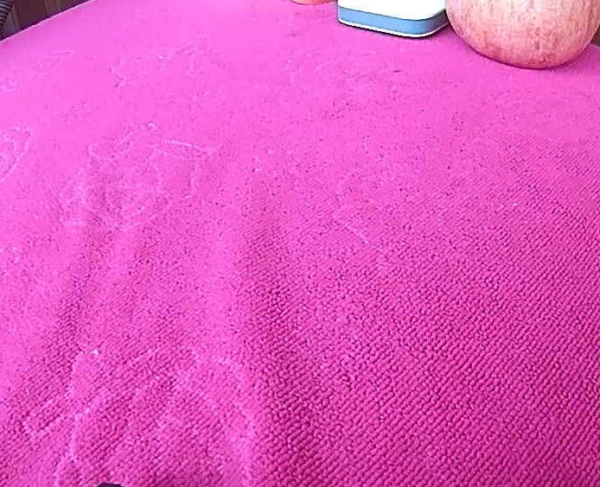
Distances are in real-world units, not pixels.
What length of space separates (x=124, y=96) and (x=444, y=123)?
152mm

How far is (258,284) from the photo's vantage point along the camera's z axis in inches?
5.97

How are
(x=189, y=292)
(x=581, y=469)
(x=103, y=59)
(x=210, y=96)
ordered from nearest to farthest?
(x=581, y=469), (x=189, y=292), (x=210, y=96), (x=103, y=59)

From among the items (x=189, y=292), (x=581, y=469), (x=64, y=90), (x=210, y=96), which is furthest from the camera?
(x=64, y=90)

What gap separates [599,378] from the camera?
118 millimetres

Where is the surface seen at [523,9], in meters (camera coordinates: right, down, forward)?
(0.095, -0.109, 0.209)

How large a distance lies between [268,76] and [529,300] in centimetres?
16.3

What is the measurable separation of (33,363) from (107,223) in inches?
2.29

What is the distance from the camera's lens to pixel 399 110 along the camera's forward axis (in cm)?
21.3

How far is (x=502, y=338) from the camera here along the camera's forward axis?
13.0 cm

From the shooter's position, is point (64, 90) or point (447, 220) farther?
point (64, 90)

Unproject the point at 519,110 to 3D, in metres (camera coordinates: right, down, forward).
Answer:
(0.091, -0.059, 0.209)

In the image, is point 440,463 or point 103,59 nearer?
point 440,463

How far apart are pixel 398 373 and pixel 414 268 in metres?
0.035

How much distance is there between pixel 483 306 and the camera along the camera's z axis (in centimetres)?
13.9

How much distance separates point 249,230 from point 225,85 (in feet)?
0.344

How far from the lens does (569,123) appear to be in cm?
20.1

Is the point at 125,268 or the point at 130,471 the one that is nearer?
the point at 130,471

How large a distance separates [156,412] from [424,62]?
0.201 m

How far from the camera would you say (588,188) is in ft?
0.559

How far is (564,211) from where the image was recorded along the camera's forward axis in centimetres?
16.3

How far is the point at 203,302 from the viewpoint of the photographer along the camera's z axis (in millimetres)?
149

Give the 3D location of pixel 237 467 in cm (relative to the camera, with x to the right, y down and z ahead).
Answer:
(-1.5, 5.0, 11.3)
